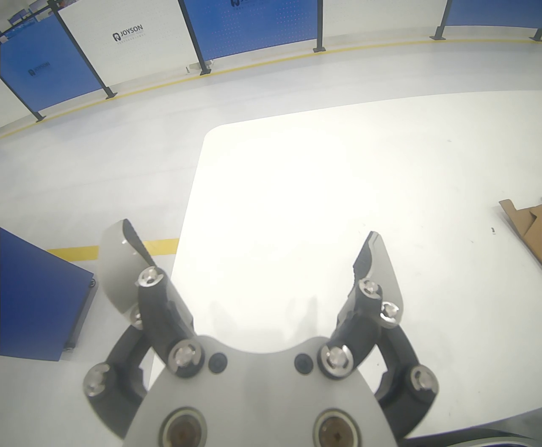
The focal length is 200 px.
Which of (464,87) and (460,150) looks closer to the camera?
(460,150)

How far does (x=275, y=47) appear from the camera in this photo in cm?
246.3

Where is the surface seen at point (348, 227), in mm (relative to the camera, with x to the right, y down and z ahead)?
(131, 6, 312)

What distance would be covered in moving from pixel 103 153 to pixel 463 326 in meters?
2.619

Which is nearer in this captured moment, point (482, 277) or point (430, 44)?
point (482, 277)

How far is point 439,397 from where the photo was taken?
0.609 feet

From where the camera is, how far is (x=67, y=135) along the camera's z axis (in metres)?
2.356

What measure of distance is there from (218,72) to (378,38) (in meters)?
2.042

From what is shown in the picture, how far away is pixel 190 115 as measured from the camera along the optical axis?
205.2 centimetres

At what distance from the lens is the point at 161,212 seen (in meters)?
1.381

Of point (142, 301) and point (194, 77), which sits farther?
point (194, 77)

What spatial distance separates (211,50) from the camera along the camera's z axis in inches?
97.91

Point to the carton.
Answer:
(525,224)

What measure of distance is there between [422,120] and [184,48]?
10.287 ft

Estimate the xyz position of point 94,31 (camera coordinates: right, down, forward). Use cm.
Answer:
(-203.0, -229.8, 215.6)

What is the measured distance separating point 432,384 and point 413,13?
359.0 cm

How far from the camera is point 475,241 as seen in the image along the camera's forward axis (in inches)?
10.47

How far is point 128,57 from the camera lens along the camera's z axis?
2.469 m
